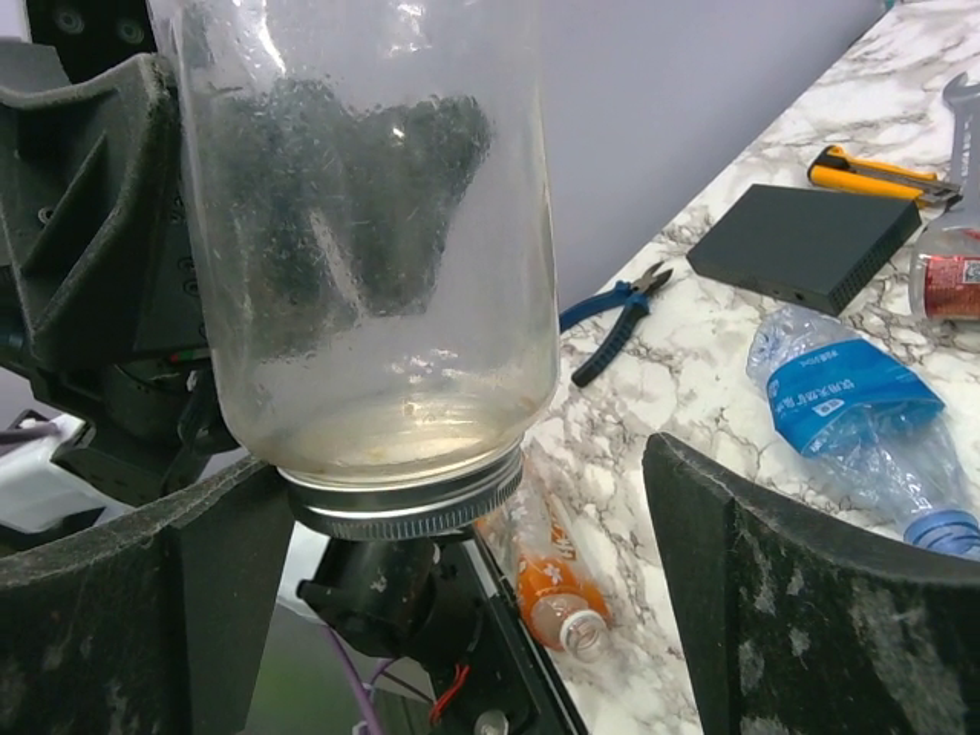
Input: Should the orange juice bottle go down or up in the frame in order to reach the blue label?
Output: Up
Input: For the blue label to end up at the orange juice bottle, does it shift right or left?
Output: Left
